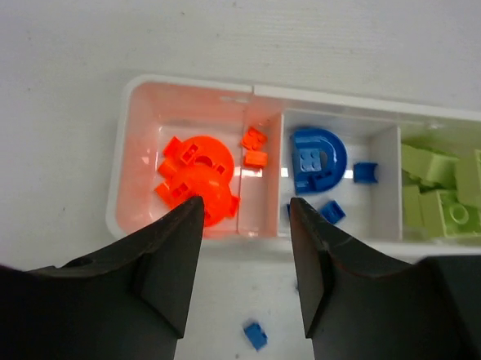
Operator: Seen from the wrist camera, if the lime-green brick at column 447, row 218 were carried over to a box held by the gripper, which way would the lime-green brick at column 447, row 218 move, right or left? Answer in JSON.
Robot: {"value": "left"}
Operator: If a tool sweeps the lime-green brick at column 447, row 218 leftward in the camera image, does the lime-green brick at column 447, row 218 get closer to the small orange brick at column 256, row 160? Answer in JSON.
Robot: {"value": "yes"}
